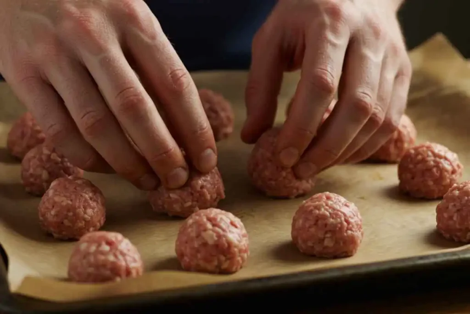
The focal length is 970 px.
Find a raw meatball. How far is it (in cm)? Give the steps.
Location: (190, 195)
Endpoints: (152, 207), (222, 184)
Size in the image = √((222 − 152)² + (207 − 184)²) = 74 px
Actual size ≈ 4.2 cm
Depth = focal length × actual size ÷ size in the image = 970 × 4.2 ÷ 74 = 55.1 cm
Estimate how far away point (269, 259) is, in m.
0.51
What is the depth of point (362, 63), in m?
0.55
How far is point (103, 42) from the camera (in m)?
0.50
